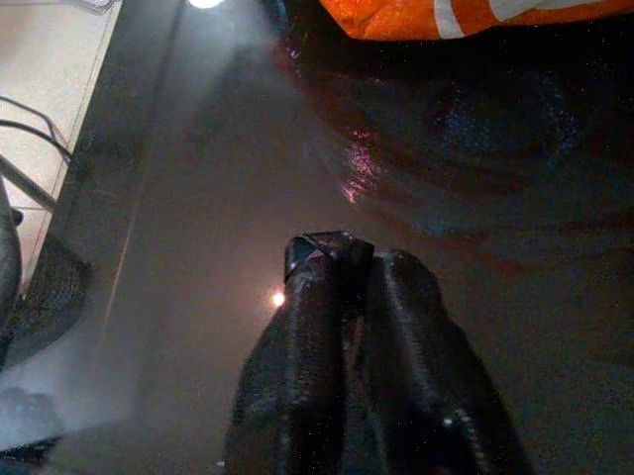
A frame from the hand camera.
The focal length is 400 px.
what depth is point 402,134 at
Roughly 0.183 meters.
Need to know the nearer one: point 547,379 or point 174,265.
Point 547,379.
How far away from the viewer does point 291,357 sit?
Roughly 0.064 meters.
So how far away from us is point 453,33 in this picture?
Roughly 0.162 meters.
